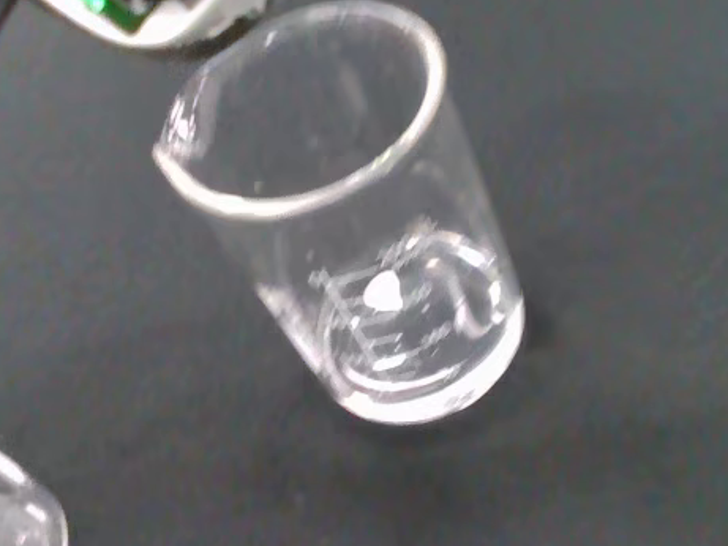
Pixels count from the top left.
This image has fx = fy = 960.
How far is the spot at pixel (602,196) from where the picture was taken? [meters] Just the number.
0.298
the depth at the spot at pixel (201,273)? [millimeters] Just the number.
336
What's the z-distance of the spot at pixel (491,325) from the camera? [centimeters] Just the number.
25.3
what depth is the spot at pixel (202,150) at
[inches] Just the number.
9.3
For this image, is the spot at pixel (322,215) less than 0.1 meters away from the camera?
No
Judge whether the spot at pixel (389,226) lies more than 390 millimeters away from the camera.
No
